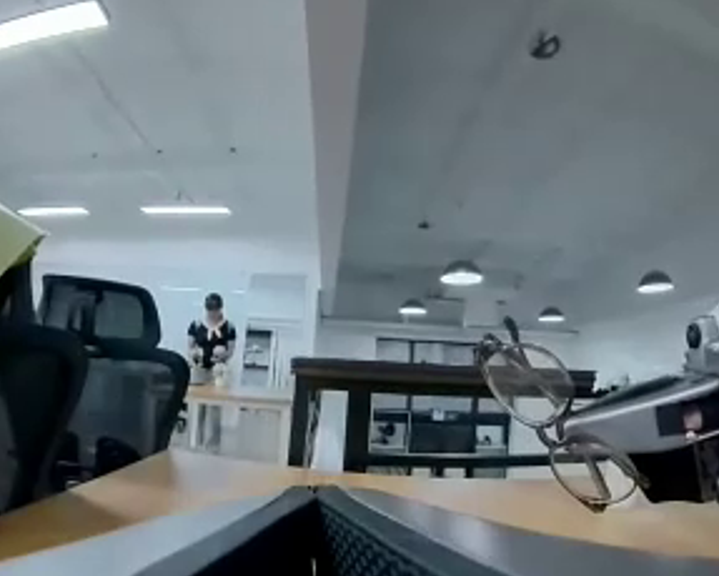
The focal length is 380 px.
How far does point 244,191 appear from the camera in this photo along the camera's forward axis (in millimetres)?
5333

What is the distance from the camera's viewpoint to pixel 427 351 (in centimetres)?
663.9

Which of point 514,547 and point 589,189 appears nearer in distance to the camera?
point 514,547

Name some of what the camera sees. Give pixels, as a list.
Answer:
- glasses [554, 421]

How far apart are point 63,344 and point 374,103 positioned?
334.1cm

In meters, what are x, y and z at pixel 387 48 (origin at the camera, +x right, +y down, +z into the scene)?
(0.251, -1.862, 2.691)

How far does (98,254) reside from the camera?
493.1 cm

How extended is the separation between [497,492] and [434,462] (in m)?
0.252

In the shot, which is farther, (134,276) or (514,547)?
(134,276)

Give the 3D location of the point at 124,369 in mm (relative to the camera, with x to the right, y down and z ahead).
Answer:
(-578, 202, 811)

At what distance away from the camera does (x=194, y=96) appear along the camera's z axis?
3.454 metres

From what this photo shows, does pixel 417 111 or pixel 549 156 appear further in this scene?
pixel 549 156

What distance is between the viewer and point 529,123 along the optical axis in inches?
132.58

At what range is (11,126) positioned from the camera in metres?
3.261

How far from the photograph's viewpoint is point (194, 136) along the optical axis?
4.090 m

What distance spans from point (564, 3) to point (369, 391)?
2.952 metres

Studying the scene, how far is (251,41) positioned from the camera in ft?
9.481

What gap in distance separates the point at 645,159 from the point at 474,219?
2.186 metres
